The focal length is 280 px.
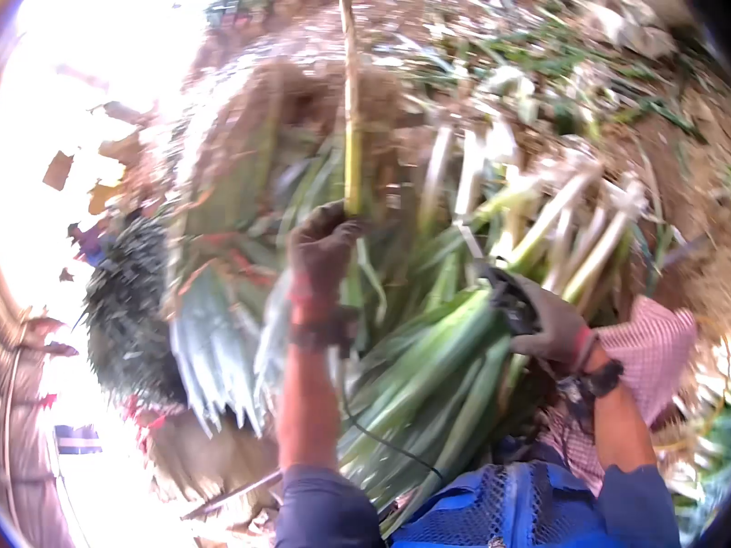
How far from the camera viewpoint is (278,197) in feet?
1.76

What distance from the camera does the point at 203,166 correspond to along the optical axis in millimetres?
525

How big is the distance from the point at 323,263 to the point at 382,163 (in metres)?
0.42

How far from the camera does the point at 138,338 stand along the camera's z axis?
995 millimetres

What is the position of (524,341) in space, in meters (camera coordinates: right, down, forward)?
(0.216, 0.091, 0.328)

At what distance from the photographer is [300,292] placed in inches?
11.78

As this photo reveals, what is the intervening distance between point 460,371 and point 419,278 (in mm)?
205

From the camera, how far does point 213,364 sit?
0.58 meters

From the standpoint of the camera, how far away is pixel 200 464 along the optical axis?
0.76 meters

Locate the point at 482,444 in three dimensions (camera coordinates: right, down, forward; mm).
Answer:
(172, 248, 328)

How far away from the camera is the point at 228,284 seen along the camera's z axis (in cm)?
52.3

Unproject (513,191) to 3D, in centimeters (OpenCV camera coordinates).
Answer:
(28.4, -15.8, 46.6)

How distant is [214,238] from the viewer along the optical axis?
0.52 meters

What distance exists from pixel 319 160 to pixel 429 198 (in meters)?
0.24

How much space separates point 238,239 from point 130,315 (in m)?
1.06

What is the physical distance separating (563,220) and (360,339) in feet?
1.46

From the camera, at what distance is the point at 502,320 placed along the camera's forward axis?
38.8 cm
